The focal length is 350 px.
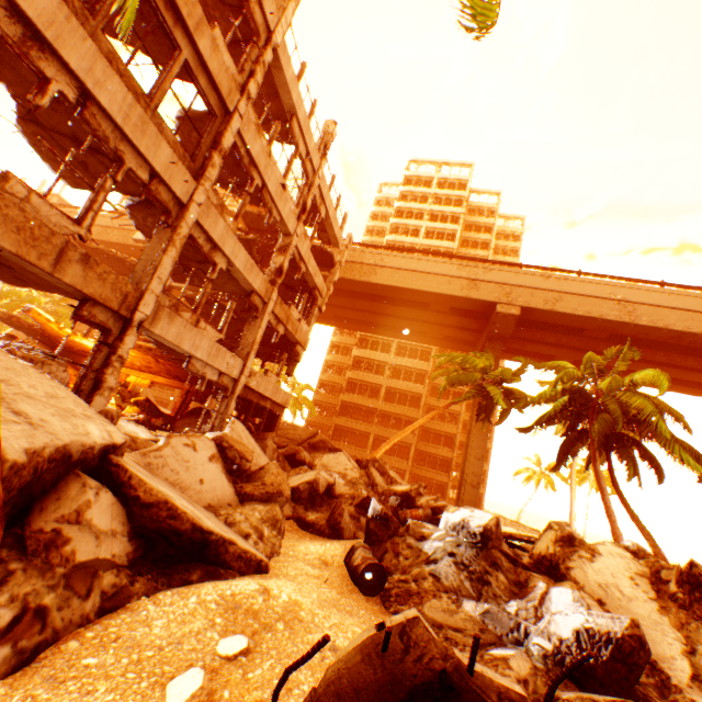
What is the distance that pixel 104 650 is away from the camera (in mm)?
2787

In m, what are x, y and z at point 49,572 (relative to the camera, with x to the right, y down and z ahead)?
(-2.56, 1.88, 2.98)

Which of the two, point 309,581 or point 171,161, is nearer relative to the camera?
point 309,581

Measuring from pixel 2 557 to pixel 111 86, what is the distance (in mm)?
7274

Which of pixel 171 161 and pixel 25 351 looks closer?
pixel 25 351

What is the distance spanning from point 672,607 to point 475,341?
30995 mm

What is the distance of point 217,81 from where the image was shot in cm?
852

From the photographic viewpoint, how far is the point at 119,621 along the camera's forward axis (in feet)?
10.2

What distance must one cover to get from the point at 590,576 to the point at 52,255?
10959 mm

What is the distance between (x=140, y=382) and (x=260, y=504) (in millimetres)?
14811

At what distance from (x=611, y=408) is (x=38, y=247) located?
2243 cm

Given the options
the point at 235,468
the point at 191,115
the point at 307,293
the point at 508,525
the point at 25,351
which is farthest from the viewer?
the point at 508,525

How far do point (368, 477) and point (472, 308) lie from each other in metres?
19.8

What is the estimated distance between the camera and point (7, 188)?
5148mm

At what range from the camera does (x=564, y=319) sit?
2617 centimetres

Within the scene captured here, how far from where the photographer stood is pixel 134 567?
145 inches

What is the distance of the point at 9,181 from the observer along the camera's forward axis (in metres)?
5.16

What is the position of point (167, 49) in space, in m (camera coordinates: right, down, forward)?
(-4.31, -7.07, 8.24)

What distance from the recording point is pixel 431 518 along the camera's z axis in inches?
370

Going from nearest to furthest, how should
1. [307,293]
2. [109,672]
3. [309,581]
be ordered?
[109,672] → [309,581] → [307,293]

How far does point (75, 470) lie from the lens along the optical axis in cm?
367

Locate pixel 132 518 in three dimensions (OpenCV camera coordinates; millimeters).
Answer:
(-2419, 1849, 3881)

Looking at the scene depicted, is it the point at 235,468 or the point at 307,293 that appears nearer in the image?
the point at 235,468
